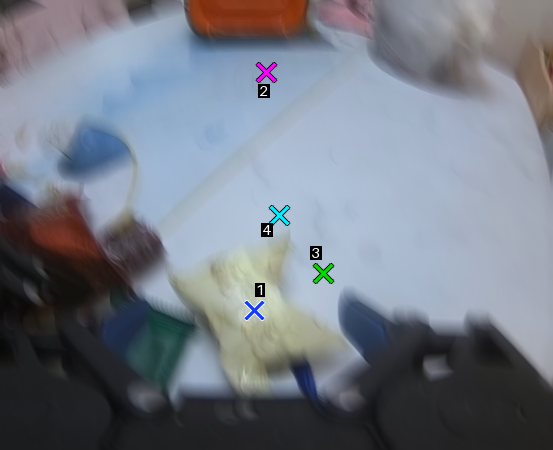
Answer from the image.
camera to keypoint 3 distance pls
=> 8.3 inches
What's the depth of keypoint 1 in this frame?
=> 5.6 inches
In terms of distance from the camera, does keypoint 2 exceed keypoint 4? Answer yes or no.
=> yes
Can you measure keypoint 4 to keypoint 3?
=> 2.2 inches
